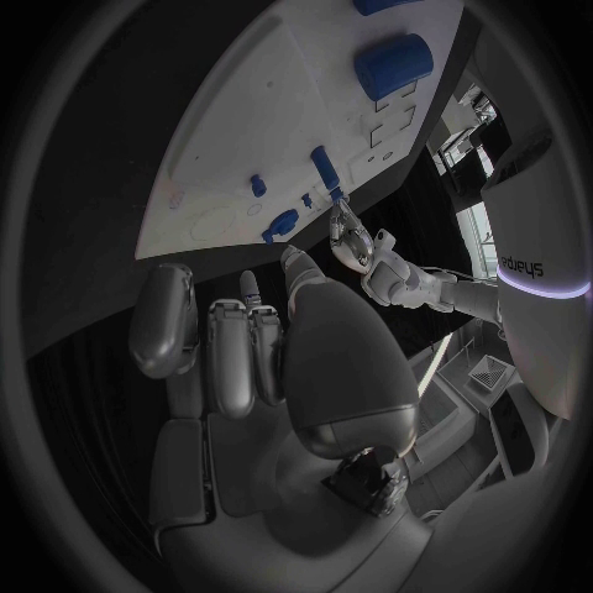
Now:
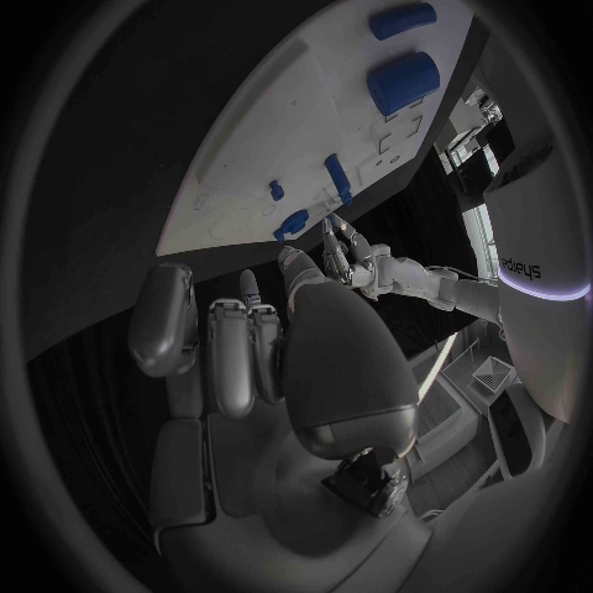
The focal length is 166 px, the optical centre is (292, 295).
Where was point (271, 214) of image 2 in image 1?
[257, 213]
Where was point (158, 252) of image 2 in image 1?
[137, 256]
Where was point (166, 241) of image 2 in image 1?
[143, 244]
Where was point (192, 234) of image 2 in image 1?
[171, 235]
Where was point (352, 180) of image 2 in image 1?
[343, 178]
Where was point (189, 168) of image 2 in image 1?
[162, 164]
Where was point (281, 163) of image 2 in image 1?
[261, 155]
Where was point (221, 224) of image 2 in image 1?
[203, 224]
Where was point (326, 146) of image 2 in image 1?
[312, 137]
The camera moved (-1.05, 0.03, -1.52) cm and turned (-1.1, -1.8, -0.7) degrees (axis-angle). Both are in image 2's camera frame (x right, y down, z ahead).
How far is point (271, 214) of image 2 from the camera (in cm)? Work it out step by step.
Same point in image 1: (257, 213)
Lens distortion: too large to triangulate
Estimated depth ≈ 24.8 cm
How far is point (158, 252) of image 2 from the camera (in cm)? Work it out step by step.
Same point in image 1: (137, 256)
Lens distortion: too large to triangulate
Estimated depth ≈ 15.4 cm
